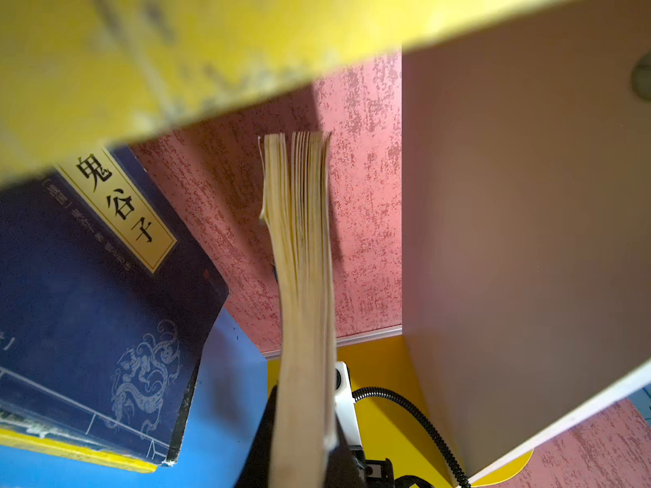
1. depth from camera for the labelled navy book at (x=59, y=296)
a. 12.0 centimetres b. 6.8 centimetres
a.
2. Please report the distance between the lens and the spot at pixel (x=90, y=295).
a. 21.1 centimetres b. 8.6 centimetres c. 5.5 centimetres d. 13.5 centimetres
d.
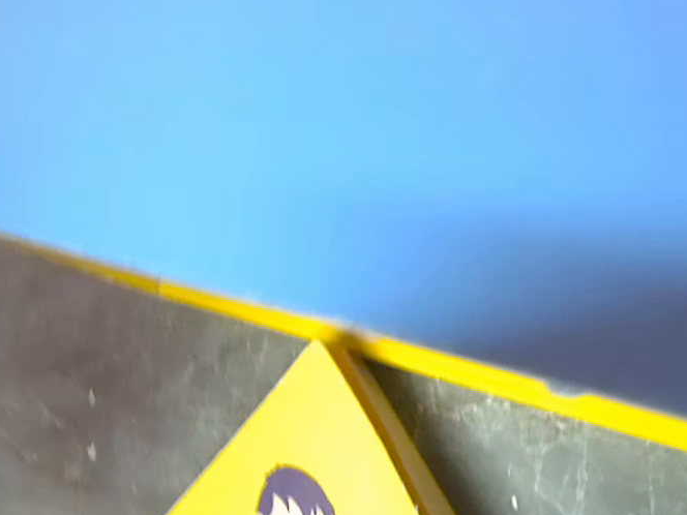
3. depth from camera for the spot at pixel (x=346, y=387)
a. 27.5 centimetres b. 54.2 centimetres
a.
4. Please report the distance between the lens and the spot at pixel (x=80, y=424).
a. 41.9 centimetres b. 29.9 centimetres c. 58.7 centimetres d. 21.3 centimetres
a.
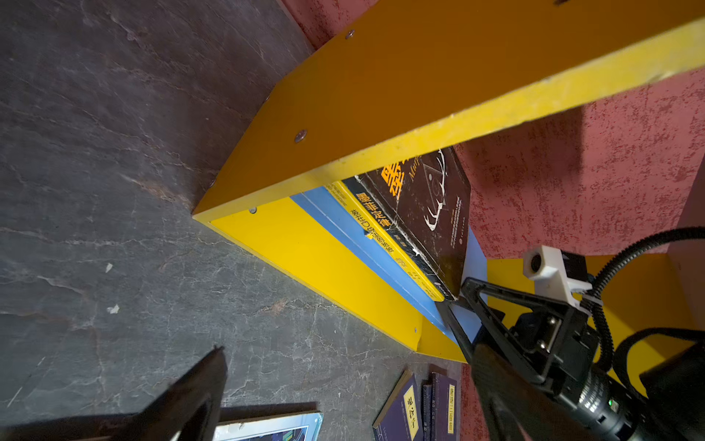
5. depth from camera for the spot at pixel (x=163, y=91)
a. 12.3 centimetres b. 75.5 centimetres c. 41.3 centimetres d. 22.6 centimetres
d.
6. Please report the distance between the lens and the spot at pixel (x=230, y=106).
a. 27.4 centimetres b. 57.9 centimetres
a.
